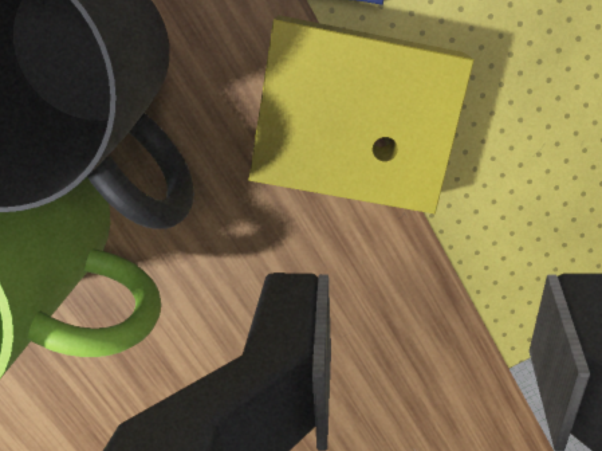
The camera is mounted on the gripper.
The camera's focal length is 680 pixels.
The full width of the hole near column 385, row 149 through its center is 0.01 m.
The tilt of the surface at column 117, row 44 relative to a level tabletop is 88 deg.
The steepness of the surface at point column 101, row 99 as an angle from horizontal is 0 deg.
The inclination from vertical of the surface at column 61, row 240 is 0 deg.
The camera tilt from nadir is 21 deg.
